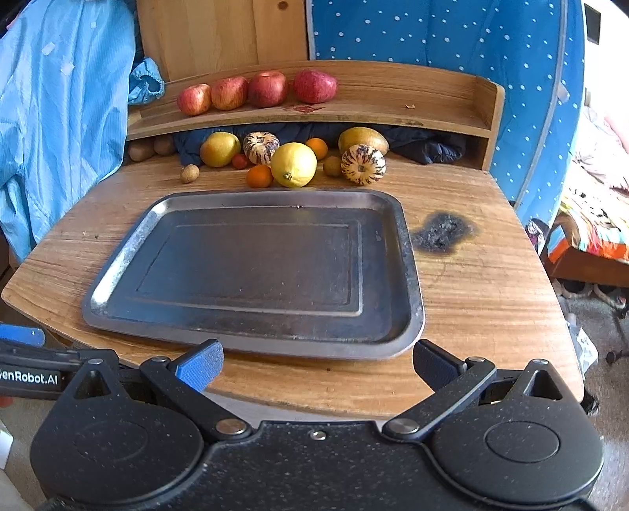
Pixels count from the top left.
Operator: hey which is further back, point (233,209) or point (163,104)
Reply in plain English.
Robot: That's point (163,104).
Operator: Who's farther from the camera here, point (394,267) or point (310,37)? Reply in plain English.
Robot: That would be point (310,37).
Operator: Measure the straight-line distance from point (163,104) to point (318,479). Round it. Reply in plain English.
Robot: Just about 26 inches.
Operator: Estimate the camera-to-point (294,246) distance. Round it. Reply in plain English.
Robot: Its depth is about 11 inches.
